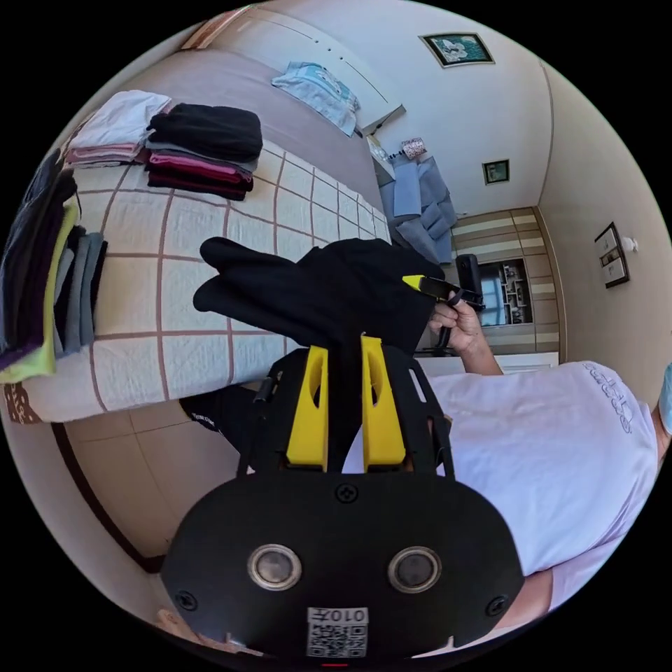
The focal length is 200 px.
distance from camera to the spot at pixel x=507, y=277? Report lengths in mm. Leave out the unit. 2343
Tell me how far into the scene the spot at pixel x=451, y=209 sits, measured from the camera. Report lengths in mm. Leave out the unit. 1991
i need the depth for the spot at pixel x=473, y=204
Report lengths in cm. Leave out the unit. 198.2
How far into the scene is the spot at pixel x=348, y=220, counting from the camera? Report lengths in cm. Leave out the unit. 70.6
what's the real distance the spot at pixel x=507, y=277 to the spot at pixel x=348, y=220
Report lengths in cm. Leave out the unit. 317.3
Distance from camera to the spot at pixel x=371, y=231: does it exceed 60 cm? yep
